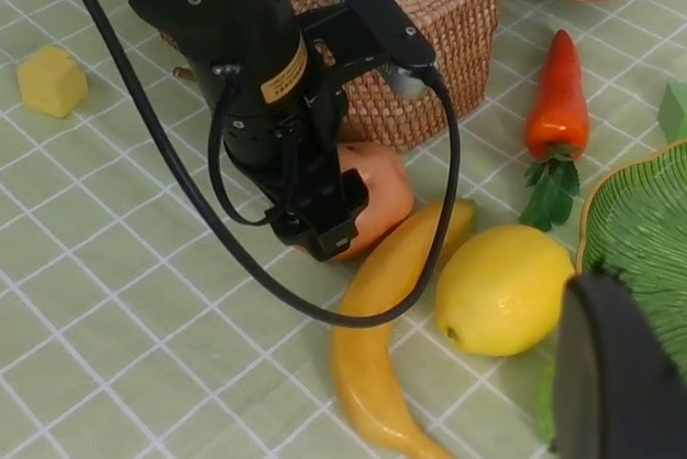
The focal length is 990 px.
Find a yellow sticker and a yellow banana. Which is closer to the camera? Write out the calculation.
Yellow sticker: at (283, 83), depth ~ 47.4 cm
Yellow banana: at (366, 382), depth ~ 53.4 cm
Depths: 47.4 < 53.4
Closer to the camera: yellow sticker
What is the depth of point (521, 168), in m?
0.694
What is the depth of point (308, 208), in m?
0.532
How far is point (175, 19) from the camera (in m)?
0.423
